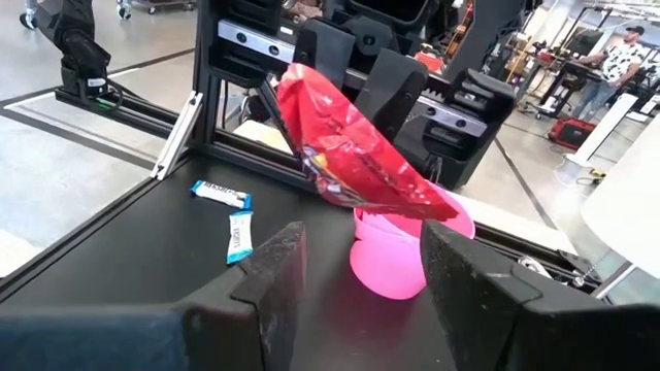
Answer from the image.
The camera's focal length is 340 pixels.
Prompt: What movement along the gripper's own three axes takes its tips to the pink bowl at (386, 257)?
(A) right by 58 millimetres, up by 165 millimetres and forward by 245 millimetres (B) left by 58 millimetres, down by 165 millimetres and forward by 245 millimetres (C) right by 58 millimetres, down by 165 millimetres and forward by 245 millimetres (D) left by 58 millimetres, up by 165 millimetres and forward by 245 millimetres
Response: (C) right by 58 millimetres, down by 165 millimetres and forward by 245 millimetres

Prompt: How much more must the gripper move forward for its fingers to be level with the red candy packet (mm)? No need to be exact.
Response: 11 millimetres.

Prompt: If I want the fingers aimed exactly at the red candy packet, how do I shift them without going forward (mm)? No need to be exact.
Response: Right by 1 millimetre and up by 19 millimetres.

